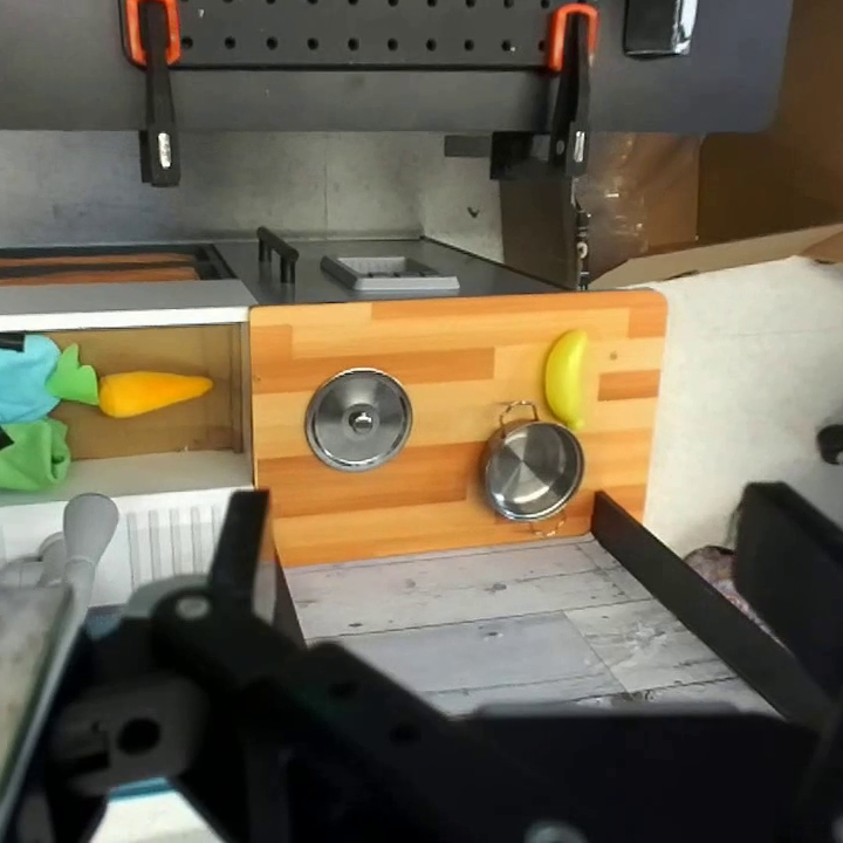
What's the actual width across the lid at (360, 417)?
About 97 millimeters, judging by the image.
